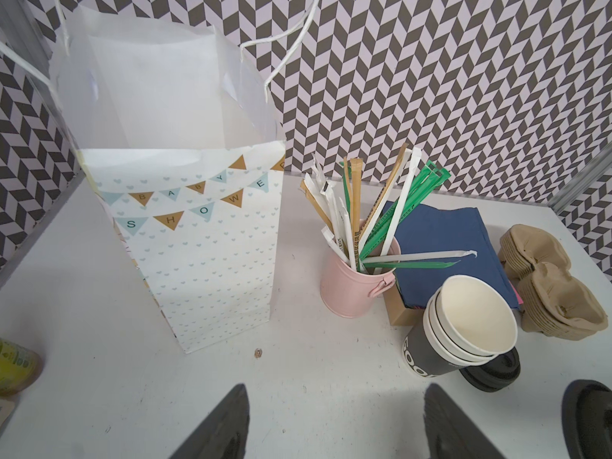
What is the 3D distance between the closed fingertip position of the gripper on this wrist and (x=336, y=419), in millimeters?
271

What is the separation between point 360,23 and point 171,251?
0.449 m

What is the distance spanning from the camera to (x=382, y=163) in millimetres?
613

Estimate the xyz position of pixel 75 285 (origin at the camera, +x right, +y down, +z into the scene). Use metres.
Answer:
(-0.315, 0.074, 0.376)

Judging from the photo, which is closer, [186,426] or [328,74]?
[186,426]

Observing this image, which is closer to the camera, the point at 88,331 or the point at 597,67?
the point at 88,331

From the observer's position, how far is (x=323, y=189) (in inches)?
10.20

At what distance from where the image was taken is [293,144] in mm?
573

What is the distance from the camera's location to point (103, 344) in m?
0.331

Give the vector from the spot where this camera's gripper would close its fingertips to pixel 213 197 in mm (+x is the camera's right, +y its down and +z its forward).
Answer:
(-72, -77, 98)

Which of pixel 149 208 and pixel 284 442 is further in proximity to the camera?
pixel 284 442

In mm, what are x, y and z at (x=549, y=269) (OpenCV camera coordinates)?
(440, 66, 427)

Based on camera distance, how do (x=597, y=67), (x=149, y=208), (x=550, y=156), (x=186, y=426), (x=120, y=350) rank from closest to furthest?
(x=186, y=426), (x=149, y=208), (x=120, y=350), (x=597, y=67), (x=550, y=156)

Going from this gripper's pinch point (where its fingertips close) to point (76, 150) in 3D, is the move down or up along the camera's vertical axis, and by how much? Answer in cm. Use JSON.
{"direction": "up", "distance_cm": 9.3}

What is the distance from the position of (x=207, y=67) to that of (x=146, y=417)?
1.232 ft

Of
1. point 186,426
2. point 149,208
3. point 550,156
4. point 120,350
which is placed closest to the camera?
point 186,426

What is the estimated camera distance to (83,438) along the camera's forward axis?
271 mm

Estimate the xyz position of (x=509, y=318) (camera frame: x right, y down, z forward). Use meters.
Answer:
(0.224, 0.092, 0.261)

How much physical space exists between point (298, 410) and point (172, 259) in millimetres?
230

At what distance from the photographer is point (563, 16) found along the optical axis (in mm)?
432

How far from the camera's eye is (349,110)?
53.0cm

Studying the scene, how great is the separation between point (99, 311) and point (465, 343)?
0.447 meters

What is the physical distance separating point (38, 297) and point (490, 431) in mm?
622

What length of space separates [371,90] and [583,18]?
1.211 feet

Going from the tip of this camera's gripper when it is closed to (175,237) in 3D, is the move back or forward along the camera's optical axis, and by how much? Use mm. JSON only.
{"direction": "forward", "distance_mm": 109}

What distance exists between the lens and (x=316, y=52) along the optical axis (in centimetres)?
46.2

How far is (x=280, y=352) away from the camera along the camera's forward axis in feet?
1.142
